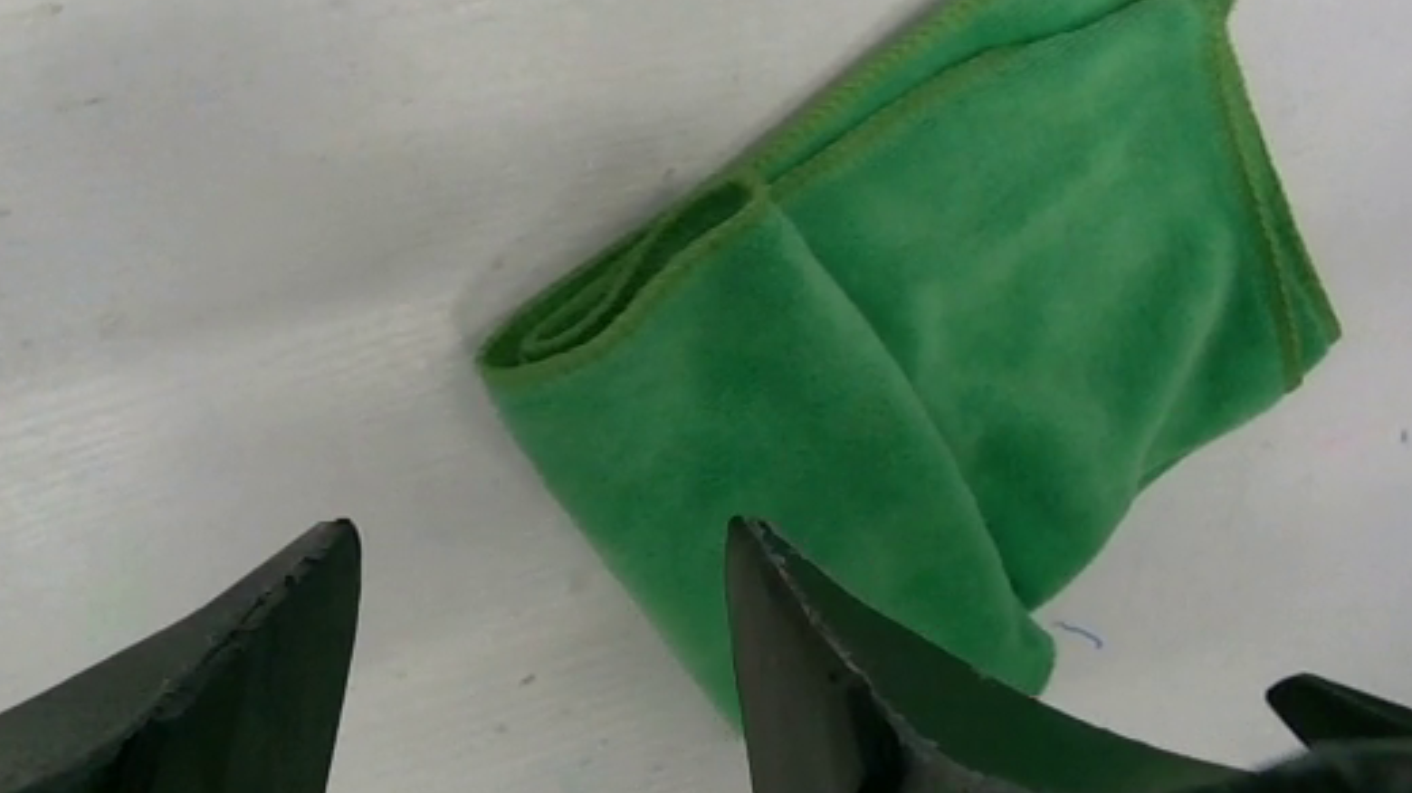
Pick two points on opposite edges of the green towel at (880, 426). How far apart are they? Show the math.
True size ≈ 19.9 cm
Edge pixels: (638, 601), (1264, 150)
Size in the image = √((1264 - 638)² + (601 - 150)²) = 772 px
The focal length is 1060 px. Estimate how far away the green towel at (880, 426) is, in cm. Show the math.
Depth = focal length × true size / size in the image = 1060 × 19.9 / 772 = 27.3 cm
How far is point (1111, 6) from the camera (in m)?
0.246
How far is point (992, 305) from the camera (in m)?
0.262
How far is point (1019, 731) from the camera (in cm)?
7.6
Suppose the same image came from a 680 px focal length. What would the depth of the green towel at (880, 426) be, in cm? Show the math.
Depth = focal length × true size / size in the image = 680 × 19.9 / 772 = 17.5 cm
